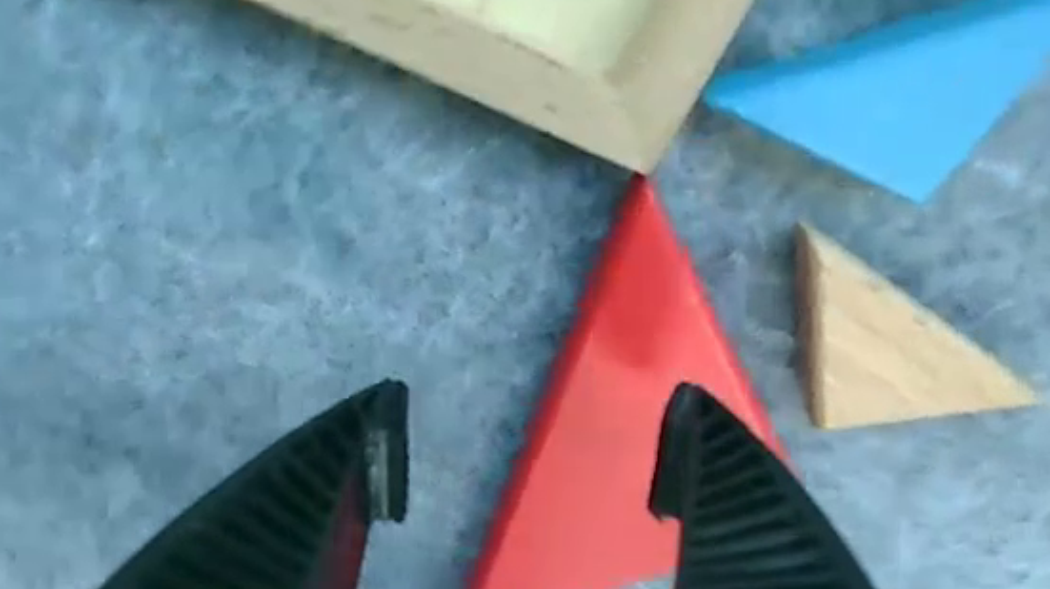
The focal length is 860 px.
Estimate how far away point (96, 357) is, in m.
0.140
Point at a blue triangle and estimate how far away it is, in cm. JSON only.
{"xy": [894, 103], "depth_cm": 10.9}
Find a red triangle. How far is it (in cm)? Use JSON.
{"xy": [578, 536], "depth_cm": 14.9}
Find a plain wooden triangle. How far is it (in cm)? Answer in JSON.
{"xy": [887, 361], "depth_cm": 12.8}
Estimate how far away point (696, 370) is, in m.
0.134
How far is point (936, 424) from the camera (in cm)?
14.1
